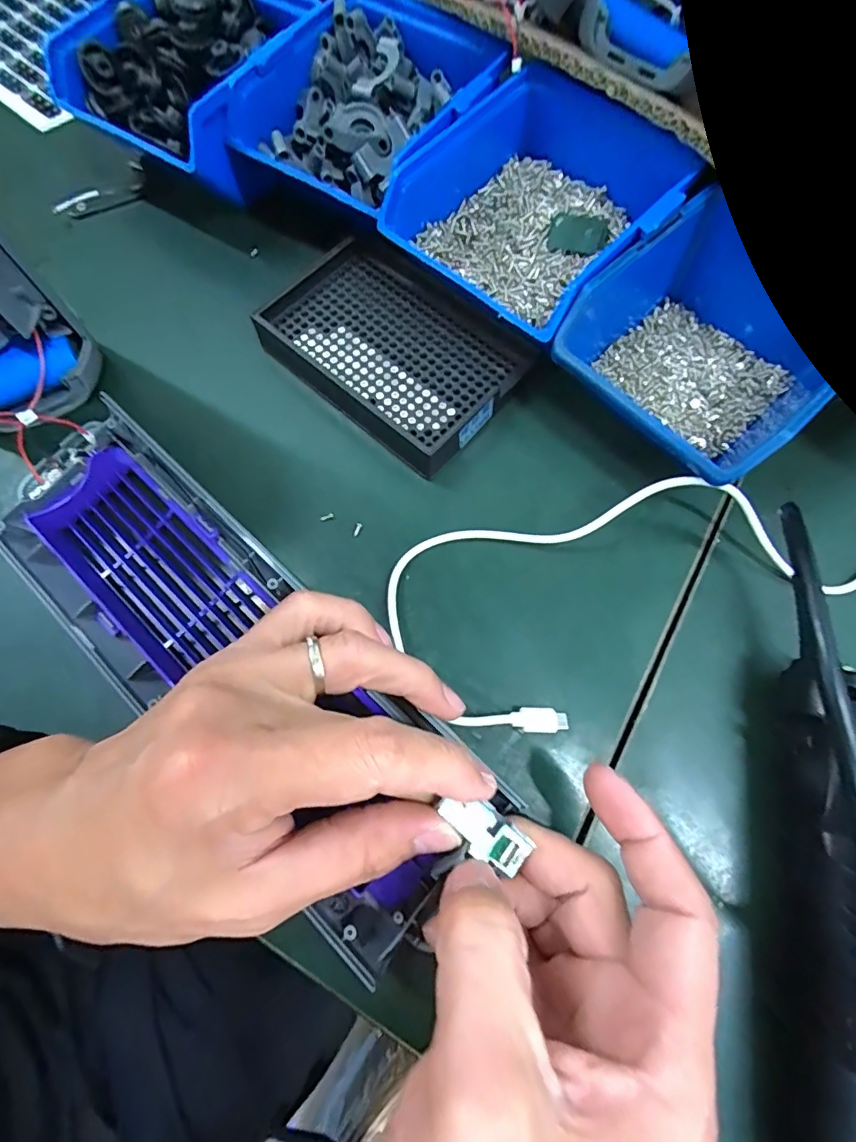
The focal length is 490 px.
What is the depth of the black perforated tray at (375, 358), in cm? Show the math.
Edge pixels: (300, 279), (486, 425)
Real span: about 13.4 cm
Span in the image = sqrt((486 - 300)^2 + (425 - 279)^2) = 236 px
Distance from the camera = focal length * real span / span in the image = 490 * 13.4 / 236 = 27.8 cm
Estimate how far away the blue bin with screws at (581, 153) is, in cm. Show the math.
Edge pixels: (604, 97), (463, 291)
Real span: about 13.4 cm
Span in the image = sqrt((604 - 463)^2 + (291 - 97)^2) = 240 px
Distance from the camera = focal length * real span / span in the image = 490 * 13.4 / 240 = 27.4 cm
